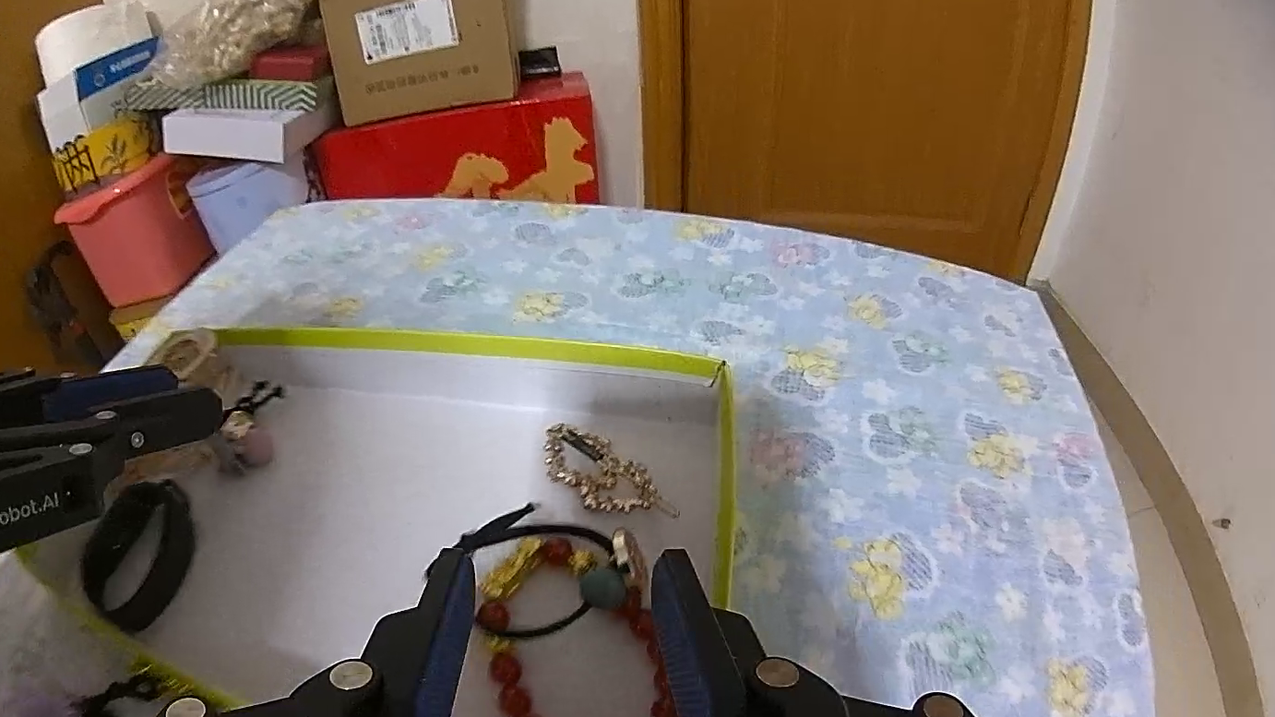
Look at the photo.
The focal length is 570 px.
**Suppose the robot wants the blue flowered cloth near (933,405) dead centre in its view. Should it rotate the camera right or left?**
right

**To get the blue flowered cloth near (933,405) out of the picture by the shortest sideways route, do I slide it right or left?**
right

